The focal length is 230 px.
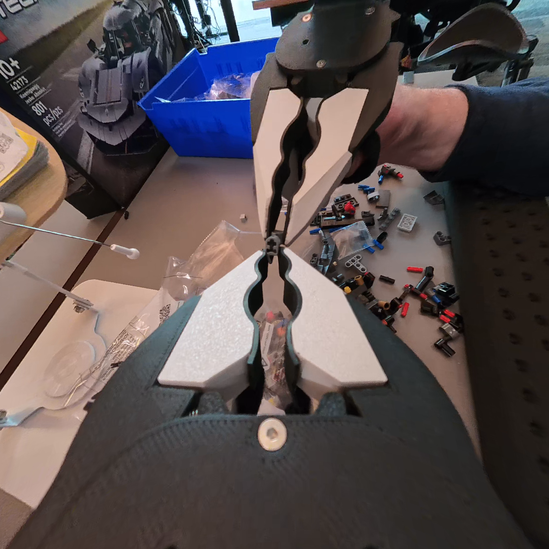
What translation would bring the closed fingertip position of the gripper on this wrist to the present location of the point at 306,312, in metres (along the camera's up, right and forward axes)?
(-0.030, 0.012, -0.065)

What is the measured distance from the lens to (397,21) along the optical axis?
13.9 cm

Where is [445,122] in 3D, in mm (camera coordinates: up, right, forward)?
(147, 165, 223)

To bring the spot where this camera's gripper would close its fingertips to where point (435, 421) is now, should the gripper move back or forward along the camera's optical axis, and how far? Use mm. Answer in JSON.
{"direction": "back", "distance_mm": 97}

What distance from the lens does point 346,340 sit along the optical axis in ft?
0.247

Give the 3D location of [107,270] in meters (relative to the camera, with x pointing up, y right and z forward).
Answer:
(0.007, -0.254, 0.351)

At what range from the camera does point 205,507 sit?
0.131 feet

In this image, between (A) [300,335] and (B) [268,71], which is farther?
(B) [268,71]

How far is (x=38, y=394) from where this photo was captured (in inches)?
10.37

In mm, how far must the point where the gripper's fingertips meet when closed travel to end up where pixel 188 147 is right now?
404

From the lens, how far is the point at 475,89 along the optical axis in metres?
0.224

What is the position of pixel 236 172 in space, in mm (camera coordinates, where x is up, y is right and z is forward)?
(183, -69, 412)

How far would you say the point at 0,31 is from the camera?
0.829 feet

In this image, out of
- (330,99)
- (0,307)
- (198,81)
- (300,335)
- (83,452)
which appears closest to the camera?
(83,452)

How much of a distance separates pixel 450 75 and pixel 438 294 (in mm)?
468

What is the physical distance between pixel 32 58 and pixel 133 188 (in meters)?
0.186

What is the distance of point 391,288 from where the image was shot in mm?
258

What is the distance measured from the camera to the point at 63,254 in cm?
38.9

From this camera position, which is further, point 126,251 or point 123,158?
point 123,158

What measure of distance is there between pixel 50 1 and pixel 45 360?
1.473 ft

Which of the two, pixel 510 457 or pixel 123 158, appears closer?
pixel 510 457

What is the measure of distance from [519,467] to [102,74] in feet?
2.126

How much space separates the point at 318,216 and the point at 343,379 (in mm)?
285

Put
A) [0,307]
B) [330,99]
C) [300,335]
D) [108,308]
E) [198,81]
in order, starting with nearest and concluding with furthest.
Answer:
[300,335], [330,99], [108,308], [0,307], [198,81]

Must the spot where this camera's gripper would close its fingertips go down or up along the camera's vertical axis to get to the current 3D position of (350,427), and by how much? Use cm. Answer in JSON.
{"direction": "down", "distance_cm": 4.9}

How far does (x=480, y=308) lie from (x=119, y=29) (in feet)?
2.068

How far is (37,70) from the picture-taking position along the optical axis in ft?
0.936
